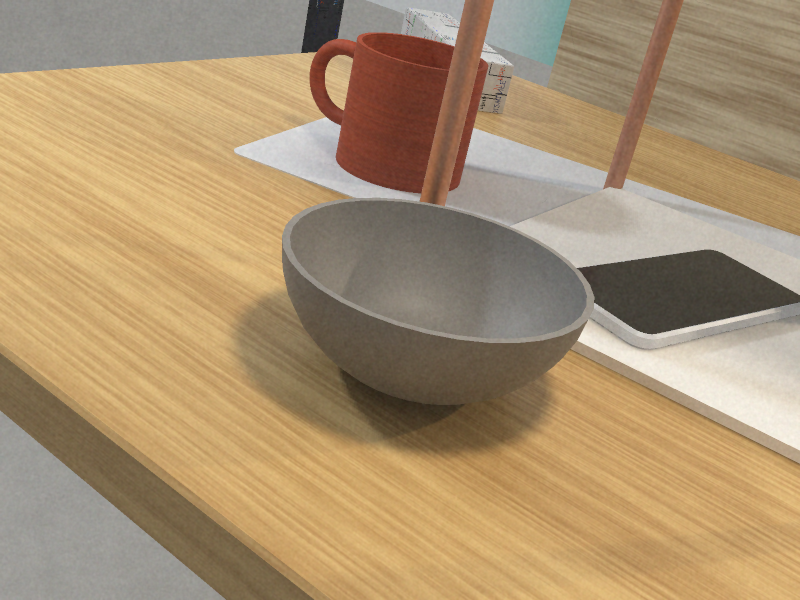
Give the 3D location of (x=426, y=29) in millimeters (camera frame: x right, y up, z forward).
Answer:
(24, 241, 854)

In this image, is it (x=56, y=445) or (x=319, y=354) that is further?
(x=319, y=354)

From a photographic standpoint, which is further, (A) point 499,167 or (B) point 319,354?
(A) point 499,167

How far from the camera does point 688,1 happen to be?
1.117 metres

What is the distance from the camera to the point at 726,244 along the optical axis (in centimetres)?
59.6

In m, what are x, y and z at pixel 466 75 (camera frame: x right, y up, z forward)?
(0.030, 0.100, 0.429)

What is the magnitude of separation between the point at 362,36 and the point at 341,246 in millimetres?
216

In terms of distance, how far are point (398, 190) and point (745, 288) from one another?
206 millimetres

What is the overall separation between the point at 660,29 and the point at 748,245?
14.7cm

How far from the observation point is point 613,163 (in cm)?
64.9

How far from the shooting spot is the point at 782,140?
1.091m

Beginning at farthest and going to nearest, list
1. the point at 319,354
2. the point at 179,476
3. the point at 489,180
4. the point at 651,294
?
the point at 489,180, the point at 651,294, the point at 319,354, the point at 179,476

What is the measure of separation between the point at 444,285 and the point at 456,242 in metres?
0.020

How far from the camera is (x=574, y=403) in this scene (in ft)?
1.303

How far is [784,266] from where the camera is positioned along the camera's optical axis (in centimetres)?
58.2

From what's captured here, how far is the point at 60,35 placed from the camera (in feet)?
13.345

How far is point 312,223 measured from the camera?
0.399m

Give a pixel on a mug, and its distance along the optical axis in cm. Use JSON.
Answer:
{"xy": [392, 106], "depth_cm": 55.7}
